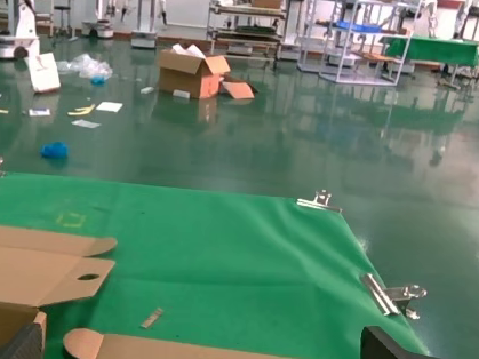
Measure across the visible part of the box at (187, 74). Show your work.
True size ≈ 59.5 cm
Endpoints: (160, 71), (220, 78)
Size in the image = √((220 − 160)² + (78 − 71)²) = 60 px
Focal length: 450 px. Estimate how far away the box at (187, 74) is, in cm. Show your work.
Distance = focal length × true size / size in the image = 450 × 59.5 / 60 = 446.2 cm
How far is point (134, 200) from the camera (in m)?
0.74
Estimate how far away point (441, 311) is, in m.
1.72
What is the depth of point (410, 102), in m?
5.05
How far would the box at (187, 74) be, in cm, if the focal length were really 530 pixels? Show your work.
Distance = focal length × true size / size in the image = 530 × 59.5 / 60 = 525.6 cm
